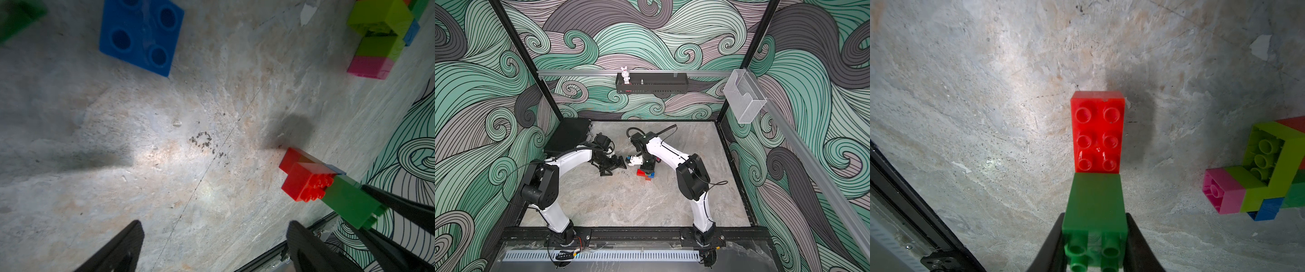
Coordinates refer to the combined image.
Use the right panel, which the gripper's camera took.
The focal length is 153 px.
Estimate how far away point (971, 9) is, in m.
0.120
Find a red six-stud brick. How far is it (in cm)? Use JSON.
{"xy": [1097, 131], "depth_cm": 9.8}
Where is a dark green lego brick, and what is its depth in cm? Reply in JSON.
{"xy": [1095, 207], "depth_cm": 8.6}
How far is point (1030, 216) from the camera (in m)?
0.223
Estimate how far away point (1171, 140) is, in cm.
16.4
